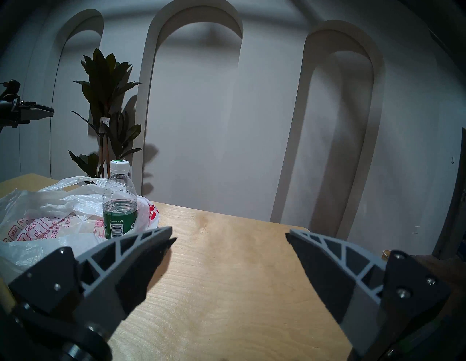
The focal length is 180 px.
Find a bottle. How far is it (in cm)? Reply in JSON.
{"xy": [120, 198], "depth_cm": 29.4}
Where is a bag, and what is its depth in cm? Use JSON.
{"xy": [76, 213], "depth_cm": 40.9}
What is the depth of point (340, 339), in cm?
20.5
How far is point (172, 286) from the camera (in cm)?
28.6
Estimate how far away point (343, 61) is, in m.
1.466
